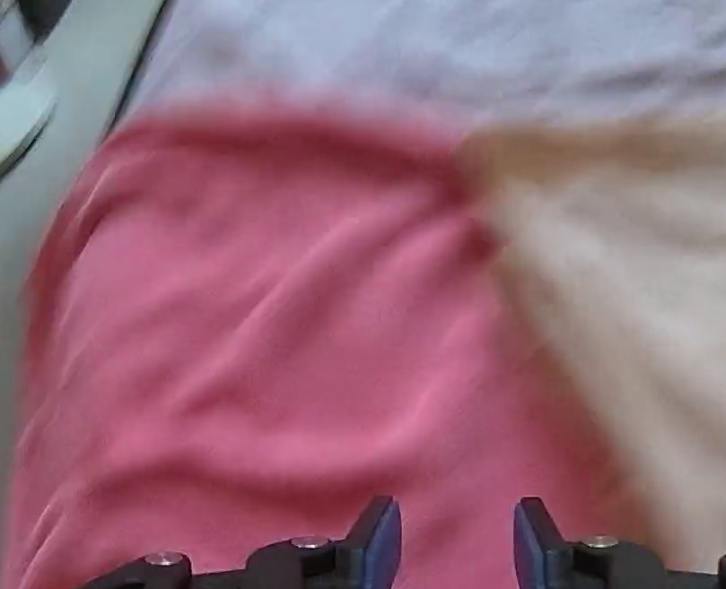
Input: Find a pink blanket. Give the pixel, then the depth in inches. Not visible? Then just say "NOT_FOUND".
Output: (280, 346), 9.2 inches
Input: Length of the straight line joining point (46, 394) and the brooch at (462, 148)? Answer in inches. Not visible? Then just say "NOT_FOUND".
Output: NOT_FOUND
